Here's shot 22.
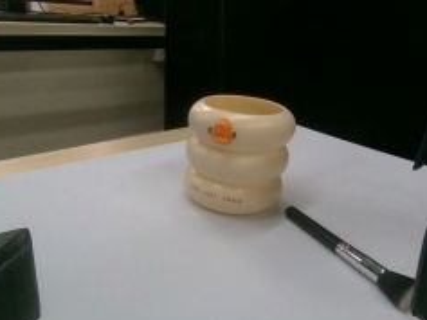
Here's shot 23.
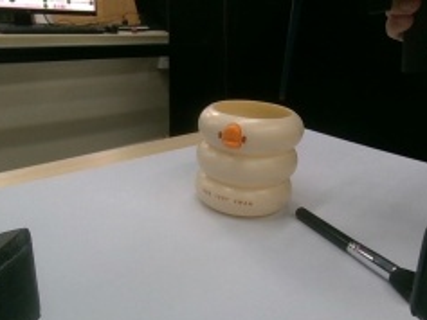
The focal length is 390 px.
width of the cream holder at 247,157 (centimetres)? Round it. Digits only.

10

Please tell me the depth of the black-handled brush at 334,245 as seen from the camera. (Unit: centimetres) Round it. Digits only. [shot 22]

33

